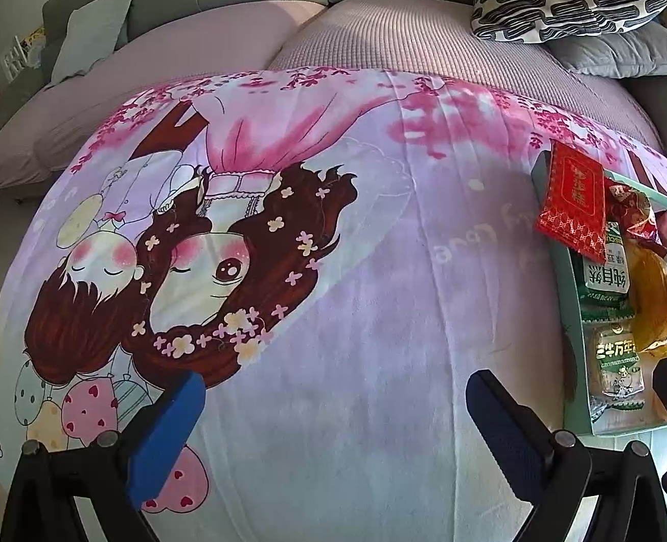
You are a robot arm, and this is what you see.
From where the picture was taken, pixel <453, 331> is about 18.1 centimeters away.
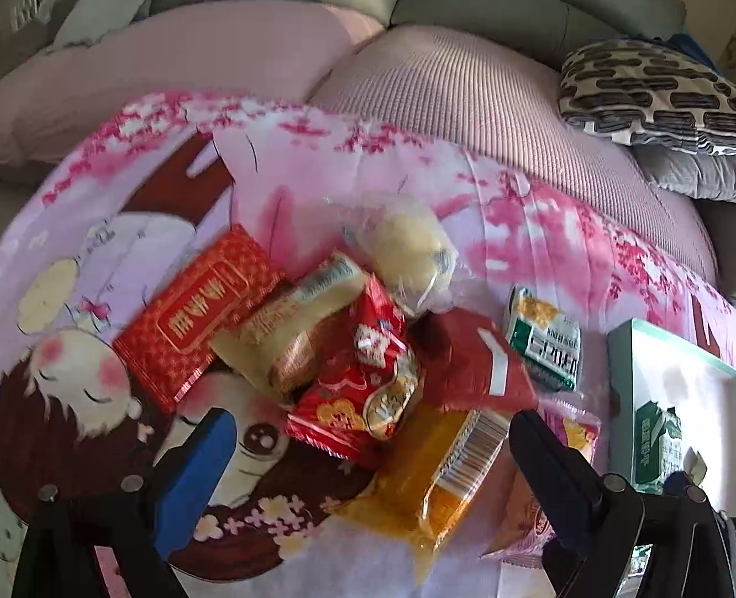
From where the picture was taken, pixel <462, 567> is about 14.4 centimeters away.
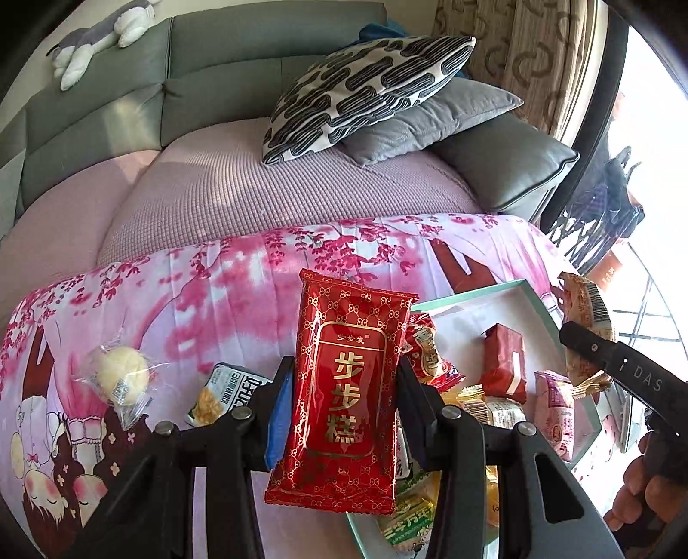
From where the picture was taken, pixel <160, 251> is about 29.9 centimeters away.
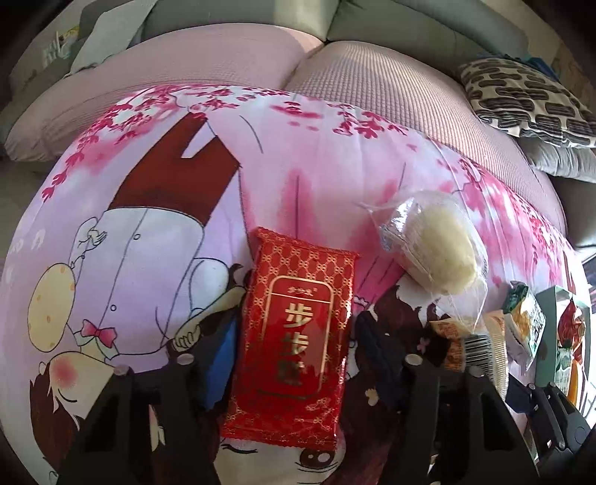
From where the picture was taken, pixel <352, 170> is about 16.3 centimeters away.
